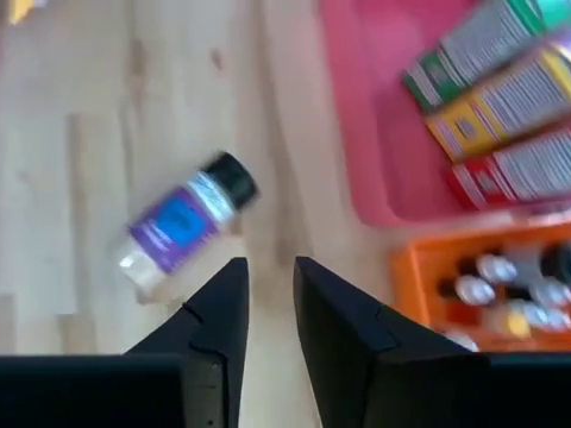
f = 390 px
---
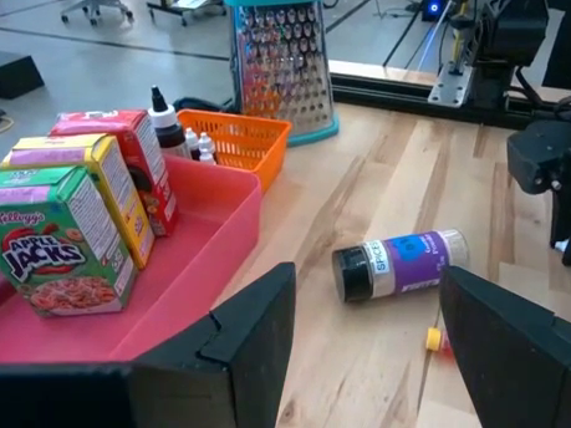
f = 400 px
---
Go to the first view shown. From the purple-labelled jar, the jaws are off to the right as seen in the photo.
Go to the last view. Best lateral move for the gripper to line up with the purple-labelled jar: right.
